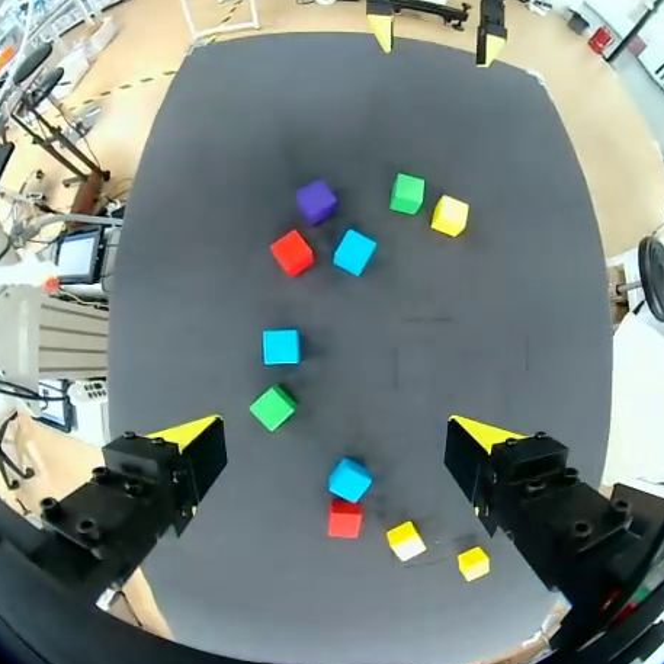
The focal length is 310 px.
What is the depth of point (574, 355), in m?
0.318
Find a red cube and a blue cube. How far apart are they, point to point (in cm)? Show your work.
Red cube: pixel (289, 250), depth ≈ 28.0 cm
Blue cube: pixel (355, 250), depth ≈ 28.4 cm
Difference across the image ≈ 6.1 cm
Depth difference = 28.4 − 28.0 = 0.4 cm
Straight-line distance = √(difference across the image² + depth difference²) = √(6.1² + 0.4²) = 6.1 cm
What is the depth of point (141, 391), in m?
0.280
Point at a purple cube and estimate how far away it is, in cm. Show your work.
Position in the image: (316, 199)
Edge pixels: (300, 210), (334, 193)
Apparent size = √((334 − 300)² + (210 − 193)²) = 38 px
True size ≈ 3.8 cm
Depth = focal length × true size ÷ apparent size = 310 × 3.8 ÷ 38 = 31.0 cm
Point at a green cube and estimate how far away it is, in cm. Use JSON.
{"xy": [273, 404], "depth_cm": 26.1}
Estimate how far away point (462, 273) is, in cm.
32.0
